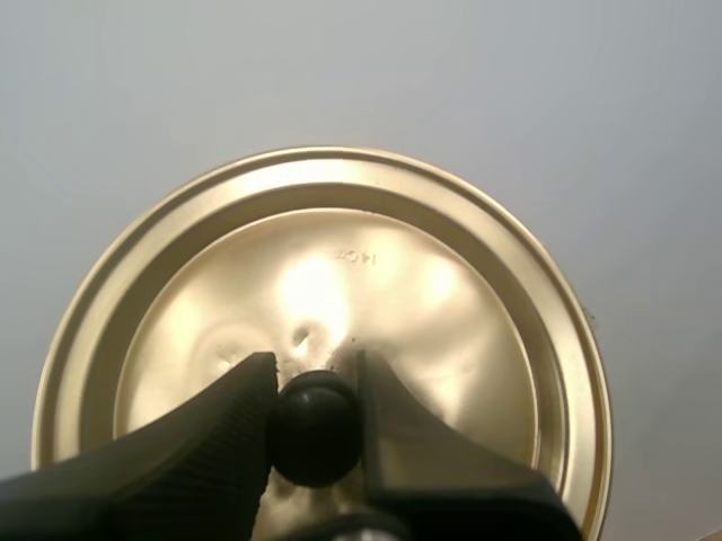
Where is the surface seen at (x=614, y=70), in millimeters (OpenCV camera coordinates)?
(168, -137, 298)

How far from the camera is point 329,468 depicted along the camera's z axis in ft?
0.355

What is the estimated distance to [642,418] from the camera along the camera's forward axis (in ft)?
1.419

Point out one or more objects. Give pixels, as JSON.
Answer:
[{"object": "gold lid", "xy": [340, 259]}]

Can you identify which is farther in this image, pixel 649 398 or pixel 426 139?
pixel 649 398

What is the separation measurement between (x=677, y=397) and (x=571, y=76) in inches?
13.24

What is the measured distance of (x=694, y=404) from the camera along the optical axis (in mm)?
437

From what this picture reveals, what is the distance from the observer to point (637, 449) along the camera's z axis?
45.0 cm

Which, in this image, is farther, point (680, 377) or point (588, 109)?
point (680, 377)

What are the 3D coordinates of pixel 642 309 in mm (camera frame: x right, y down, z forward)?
(239, 35, 380)

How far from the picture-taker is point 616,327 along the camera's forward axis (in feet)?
1.258

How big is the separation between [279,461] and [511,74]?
27.7 centimetres

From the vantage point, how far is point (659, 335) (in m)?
0.395

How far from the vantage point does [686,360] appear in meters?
0.412

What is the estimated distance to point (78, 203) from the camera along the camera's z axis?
0.277m

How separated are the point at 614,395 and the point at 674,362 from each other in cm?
6.3

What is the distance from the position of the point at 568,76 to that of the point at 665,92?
0.257 feet
